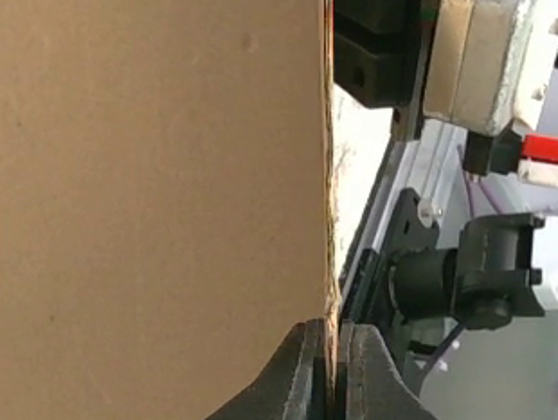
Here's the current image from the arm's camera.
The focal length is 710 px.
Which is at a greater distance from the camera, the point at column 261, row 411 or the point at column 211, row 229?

point at column 211, row 229

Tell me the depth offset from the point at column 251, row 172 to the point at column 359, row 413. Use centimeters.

-9.3

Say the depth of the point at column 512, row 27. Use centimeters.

18.2

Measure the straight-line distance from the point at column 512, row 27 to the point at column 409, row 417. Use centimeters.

12.7

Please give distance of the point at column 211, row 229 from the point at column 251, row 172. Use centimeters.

1.8

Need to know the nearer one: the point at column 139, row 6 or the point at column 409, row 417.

point at column 409, row 417

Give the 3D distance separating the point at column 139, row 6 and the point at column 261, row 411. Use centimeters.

13.0

